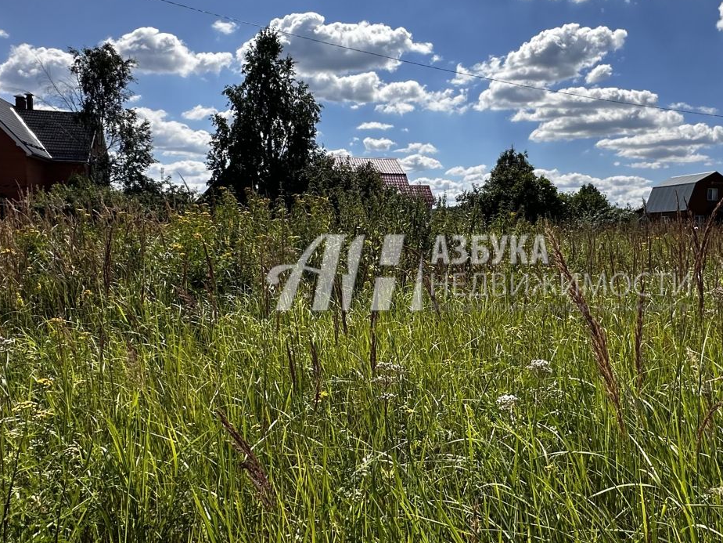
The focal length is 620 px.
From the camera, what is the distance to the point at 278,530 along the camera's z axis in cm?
145

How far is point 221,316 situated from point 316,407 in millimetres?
2213

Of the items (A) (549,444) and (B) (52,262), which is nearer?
(A) (549,444)

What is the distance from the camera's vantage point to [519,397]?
214 centimetres

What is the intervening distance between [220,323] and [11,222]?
10.3ft

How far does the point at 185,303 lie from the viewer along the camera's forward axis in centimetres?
431

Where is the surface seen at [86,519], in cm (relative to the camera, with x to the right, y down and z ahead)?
(-69, 65, 179)

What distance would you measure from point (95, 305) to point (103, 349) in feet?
3.74

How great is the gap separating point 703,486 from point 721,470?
16cm

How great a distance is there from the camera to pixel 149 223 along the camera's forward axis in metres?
6.49

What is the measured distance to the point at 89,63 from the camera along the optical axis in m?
31.8

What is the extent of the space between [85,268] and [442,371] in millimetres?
2829

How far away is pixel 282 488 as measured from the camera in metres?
1.82

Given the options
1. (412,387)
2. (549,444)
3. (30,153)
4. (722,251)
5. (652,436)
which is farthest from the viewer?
(30,153)

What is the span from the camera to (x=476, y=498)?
161 cm

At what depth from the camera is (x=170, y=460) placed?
2003 millimetres

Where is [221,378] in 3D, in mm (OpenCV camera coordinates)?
(-547, 446, 2719)

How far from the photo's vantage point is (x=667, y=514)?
127cm

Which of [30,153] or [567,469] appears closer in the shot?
[567,469]

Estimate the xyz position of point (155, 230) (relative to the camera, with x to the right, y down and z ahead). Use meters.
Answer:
(-1.91, -0.39, 6.53)

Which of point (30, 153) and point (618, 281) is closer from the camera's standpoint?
point (618, 281)

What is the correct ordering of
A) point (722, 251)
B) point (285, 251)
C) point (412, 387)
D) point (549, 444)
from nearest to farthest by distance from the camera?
point (549, 444)
point (412, 387)
point (722, 251)
point (285, 251)

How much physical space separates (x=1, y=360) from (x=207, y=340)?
2.90ft
